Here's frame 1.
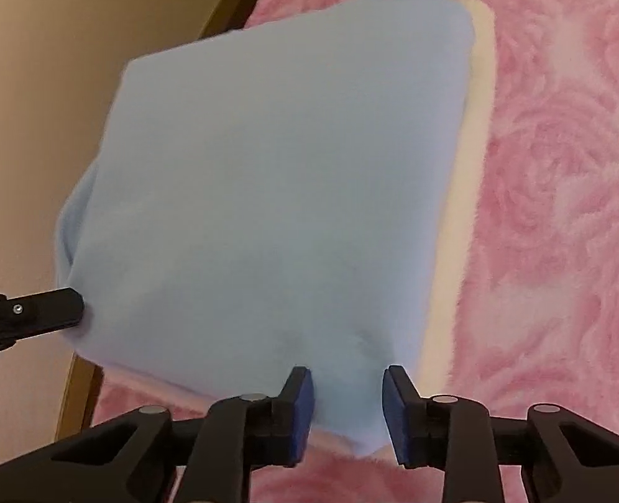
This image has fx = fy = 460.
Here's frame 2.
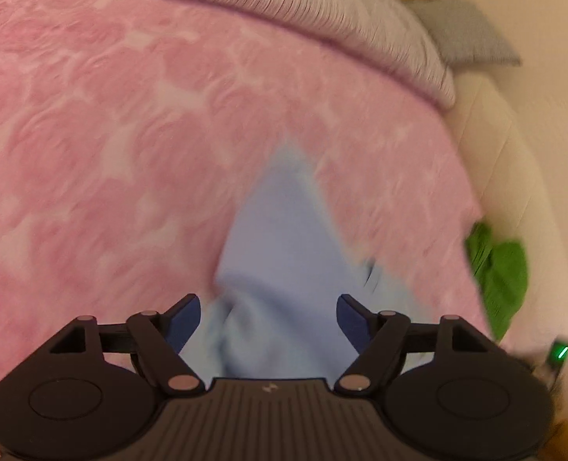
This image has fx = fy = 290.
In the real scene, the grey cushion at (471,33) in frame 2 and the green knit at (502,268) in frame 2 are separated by 84.2 centimetres, point to point.
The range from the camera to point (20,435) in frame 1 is 100.1 centimetres.
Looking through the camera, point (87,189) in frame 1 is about 28.2 centimetres away.
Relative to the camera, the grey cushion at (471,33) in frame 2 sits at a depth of 74.1 centimetres.
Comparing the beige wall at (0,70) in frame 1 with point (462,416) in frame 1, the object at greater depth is the beige wall at (0,70) in frame 1.
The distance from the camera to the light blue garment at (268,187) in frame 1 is 19.5 centimetres.
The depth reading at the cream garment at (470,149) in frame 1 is 23.8 centimetres.
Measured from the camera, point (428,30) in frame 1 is 24.2 centimetres away.
